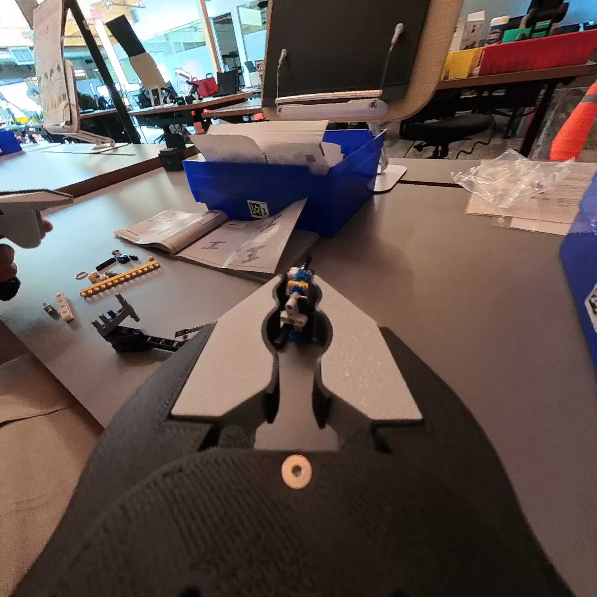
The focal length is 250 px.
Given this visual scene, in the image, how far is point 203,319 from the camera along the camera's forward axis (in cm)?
27.8

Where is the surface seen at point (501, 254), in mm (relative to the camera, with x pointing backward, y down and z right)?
(-303, -53, 245)

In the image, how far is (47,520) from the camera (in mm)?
165

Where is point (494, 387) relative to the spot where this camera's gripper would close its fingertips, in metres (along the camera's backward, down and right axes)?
(-0.035, 0.081, 0.147)

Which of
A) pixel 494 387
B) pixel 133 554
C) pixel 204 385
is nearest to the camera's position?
pixel 133 554

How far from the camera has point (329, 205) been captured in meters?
0.34

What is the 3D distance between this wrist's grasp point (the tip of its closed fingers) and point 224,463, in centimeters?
11.3

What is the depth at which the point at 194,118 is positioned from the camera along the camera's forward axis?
2273 mm

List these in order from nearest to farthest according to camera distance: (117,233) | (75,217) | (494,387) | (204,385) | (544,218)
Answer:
(204,385) → (494,387) → (544,218) → (117,233) → (75,217)

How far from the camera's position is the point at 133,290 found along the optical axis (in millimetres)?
335

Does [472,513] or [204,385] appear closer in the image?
[472,513]

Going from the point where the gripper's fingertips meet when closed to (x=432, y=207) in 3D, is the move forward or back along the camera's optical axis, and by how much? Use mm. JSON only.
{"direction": "forward", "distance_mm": 262}

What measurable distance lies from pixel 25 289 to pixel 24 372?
0.592 feet

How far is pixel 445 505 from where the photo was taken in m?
0.04

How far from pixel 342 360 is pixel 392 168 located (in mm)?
613

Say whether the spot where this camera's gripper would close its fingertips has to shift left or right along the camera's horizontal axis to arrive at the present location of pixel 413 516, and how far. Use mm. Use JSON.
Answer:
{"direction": "right", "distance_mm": 20}

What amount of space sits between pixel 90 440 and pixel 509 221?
53.9cm

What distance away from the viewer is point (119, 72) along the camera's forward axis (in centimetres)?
463.5

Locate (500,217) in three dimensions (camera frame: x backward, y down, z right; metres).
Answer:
(-0.366, -0.119, 0.295)

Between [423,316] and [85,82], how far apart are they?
615.5 cm

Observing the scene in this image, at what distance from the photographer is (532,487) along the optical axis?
5.64 inches

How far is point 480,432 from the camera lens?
60mm

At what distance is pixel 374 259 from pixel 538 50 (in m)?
1.61

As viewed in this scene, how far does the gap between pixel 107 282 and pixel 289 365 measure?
0.964 ft

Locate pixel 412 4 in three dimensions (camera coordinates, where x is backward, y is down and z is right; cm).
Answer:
(-33.6, -39.4, 15.3)

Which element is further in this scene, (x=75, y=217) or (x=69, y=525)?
(x=75, y=217)

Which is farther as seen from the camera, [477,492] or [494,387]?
[494,387]
